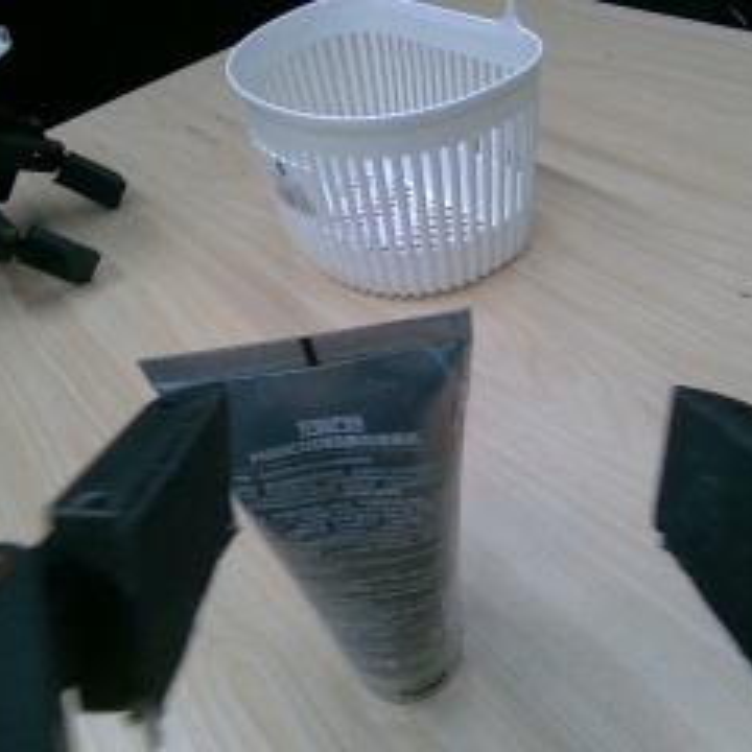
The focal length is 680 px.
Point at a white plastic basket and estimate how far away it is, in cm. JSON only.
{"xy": [386, 86], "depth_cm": 39.7}
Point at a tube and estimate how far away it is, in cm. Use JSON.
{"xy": [349, 396], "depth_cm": 12.8}
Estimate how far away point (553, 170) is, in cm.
40.6
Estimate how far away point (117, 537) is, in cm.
6.6
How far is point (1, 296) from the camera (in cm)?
40.6
